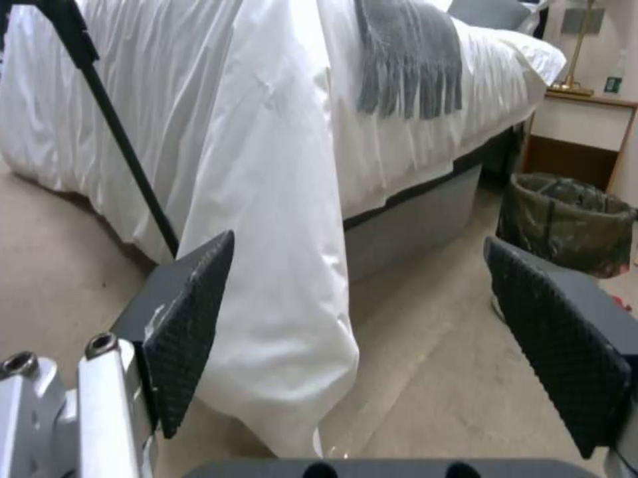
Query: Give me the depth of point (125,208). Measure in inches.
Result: 26.9 inches.
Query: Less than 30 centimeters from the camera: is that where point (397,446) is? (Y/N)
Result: N.
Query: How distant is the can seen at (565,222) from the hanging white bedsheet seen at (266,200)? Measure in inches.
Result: 25.4 inches.
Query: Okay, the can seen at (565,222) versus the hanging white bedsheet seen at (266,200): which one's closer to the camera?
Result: The hanging white bedsheet.
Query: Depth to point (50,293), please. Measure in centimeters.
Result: 72.1 centimeters.
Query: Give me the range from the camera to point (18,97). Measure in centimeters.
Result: 111.2 centimeters.
